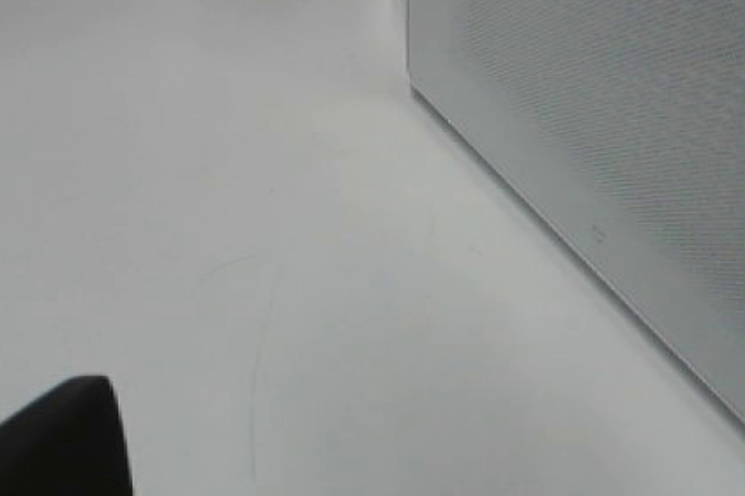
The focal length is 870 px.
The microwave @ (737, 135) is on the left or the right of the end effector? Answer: right
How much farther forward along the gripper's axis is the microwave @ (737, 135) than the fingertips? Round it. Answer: 22 centimeters
